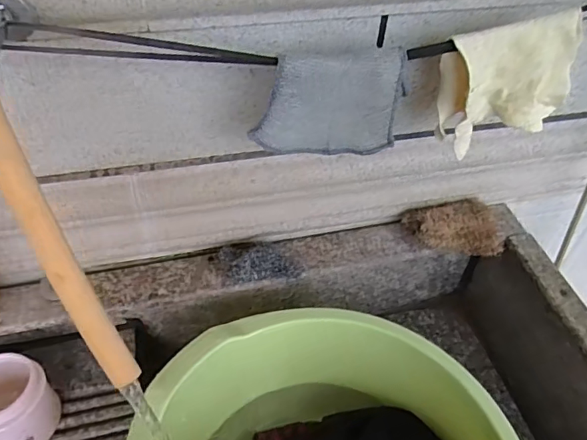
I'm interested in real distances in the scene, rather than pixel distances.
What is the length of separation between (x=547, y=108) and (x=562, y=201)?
318 mm

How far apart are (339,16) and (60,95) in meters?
0.267

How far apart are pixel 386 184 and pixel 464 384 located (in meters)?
0.250

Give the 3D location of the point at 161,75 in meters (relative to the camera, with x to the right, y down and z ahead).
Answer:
(-0.123, -0.135, 0.472)

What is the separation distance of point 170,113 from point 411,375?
1.350 feet

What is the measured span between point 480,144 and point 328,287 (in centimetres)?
29.8

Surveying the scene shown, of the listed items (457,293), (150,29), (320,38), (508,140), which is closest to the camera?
(150,29)

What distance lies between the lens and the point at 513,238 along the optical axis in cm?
68.6

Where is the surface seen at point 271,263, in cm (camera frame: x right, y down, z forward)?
(-2.7, 5.3, 61.5)

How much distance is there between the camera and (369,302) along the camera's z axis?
0.812 meters

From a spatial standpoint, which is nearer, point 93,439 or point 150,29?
point 150,29

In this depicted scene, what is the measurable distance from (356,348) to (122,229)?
31.9 cm

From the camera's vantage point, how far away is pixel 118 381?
15.77 inches

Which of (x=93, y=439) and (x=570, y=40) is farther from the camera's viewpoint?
(x=93, y=439)

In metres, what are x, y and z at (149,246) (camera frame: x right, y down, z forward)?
(-0.176, 0.032, 0.620)

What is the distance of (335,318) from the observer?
0.624 m

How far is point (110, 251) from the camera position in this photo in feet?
2.014

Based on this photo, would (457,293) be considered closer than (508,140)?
No

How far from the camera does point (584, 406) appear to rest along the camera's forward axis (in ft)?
2.040

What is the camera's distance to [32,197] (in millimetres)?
335

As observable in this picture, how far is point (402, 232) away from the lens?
0.686 metres

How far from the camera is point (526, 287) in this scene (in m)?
0.679

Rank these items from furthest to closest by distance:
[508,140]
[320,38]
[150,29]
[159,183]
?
1. [508,140]
2. [159,183]
3. [320,38]
4. [150,29]
